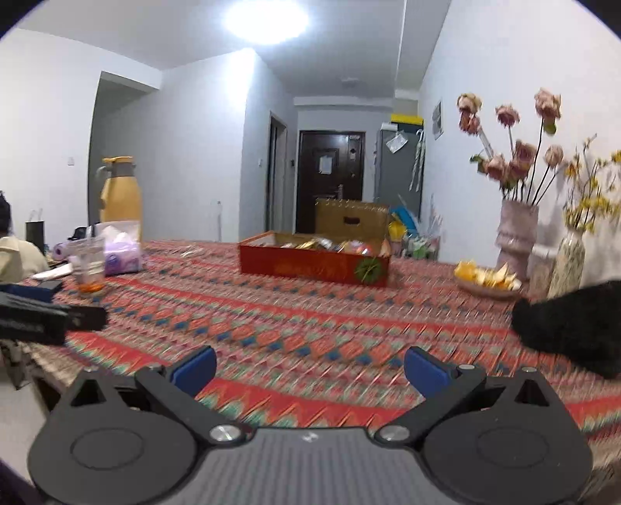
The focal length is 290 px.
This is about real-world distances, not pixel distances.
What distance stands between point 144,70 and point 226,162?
72.52 inches

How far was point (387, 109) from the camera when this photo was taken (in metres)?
4.262

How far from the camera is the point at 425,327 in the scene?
410 mm

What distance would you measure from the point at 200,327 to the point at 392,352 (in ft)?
0.846

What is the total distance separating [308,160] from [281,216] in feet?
3.977

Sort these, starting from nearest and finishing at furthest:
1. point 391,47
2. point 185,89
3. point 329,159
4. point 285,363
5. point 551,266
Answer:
point 285,363, point 551,266, point 391,47, point 185,89, point 329,159

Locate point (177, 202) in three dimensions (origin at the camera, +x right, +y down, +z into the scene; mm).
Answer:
(-1641, -946, 3161)

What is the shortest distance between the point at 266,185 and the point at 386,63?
2.331 meters

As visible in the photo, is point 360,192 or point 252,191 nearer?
point 252,191

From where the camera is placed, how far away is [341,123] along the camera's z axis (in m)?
4.545

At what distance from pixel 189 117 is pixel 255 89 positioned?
875 millimetres

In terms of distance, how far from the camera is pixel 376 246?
78.4 centimetres

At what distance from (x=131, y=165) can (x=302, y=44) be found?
3020mm

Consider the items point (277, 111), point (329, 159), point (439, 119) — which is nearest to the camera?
point (439, 119)

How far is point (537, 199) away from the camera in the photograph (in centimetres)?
63.5

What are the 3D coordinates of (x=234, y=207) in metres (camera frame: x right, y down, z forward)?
(-0.855, -0.812, 3.052)

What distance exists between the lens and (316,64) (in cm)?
304.4

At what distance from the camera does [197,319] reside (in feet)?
1.312

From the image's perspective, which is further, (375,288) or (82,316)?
(375,288)

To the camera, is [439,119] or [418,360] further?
[439,119]

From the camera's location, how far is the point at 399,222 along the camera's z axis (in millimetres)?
2883

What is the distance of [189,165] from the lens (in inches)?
118.34

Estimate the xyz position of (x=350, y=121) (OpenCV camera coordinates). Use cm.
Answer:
(68.1, -279.6, 449.8)
